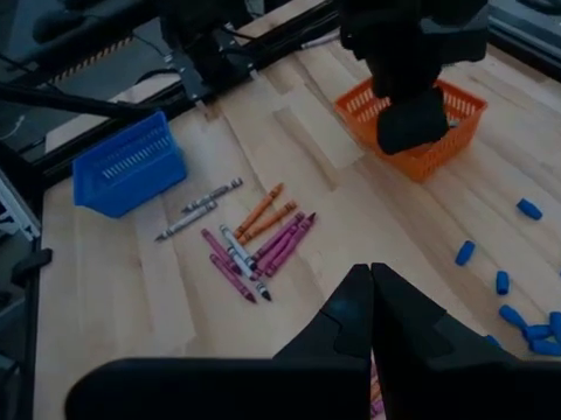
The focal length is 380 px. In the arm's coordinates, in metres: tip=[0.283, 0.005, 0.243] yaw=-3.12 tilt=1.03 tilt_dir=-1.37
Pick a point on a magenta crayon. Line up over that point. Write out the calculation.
Magenta crayon: at (298, 217)
Going straight down, the gripper lands at: (432, 419)
Offset right in the picture ~ -0.123 m
Offset up in the picture ~ 0.217 m
Picture right, in the arm's axes = (cos(yaw), sin(yaw)) = (cos(-3.12), sin(-3.12)) = (-1.000, -0.022)
Picture up, in the arm's axes = (-sin(yaw), cos(yaw)) = (0.022, -1.000)
Move = offset right * picture right + offset up * picture up = -0.123 * (-1.000, -0.022) + 0.217 * (0.022, -1.000) = (0.128, -0.214) m
Goal = tip + move = (0.283, 0.005) + (0.128, -0.214) = (0.411, -0.209) m
Length of the move = sqrt(0.128**2 + (-0.214)**2) = 0.249 m
Lined up to begin with (within 0.02 m)? 0.249 >= 0.02, so no
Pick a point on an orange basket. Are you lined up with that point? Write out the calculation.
Orange basket: at (360, 106)
Going straight down, the gripper lands at: (432, 419)
Offset right in the picture ~ -0.034 m
Offset up in the picture ~ 0.351 m
Picture right, in the arm's axes = (cos(yaw), sin(yaw)) = (cos(-3.12), sin(-3.12)) = (-1.000, -0.022)
Picture up, in the arm's axes = (-sin(yaw), cos(yaw)) = (0.022, -1.000)
Move = offset right * picture right + offset up * picture up = -0.034 * (-1.000, -0.022) + 0.351 * (0.022, -1.000) = (0.042, -0.350) m
Goal = tip + move = (0.283, 0.005) + (0.042, -0.350) = (0.325, -0.345) m
Length of the move = sqrt(0.042**2 + (-0.350)**2) = 0.353 m
Lined up (within 0.02 m)? 0.353 >= 0.02, so no
